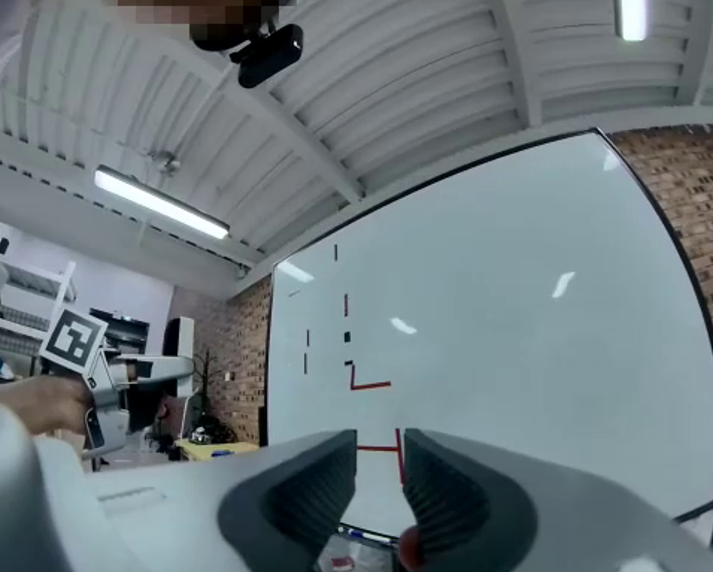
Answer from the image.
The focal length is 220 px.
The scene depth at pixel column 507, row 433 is 28.8 centimeters.
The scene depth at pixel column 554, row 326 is 30.9 centimeters.
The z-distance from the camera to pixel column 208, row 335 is 312.6 centimeters.
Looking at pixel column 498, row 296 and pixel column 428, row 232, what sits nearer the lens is pixel column 498, row 296.
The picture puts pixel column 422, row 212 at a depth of 58.0 centimeters.
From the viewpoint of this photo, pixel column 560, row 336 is 29.6 centimeters away.
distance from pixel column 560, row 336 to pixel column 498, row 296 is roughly 13.7 centimeters
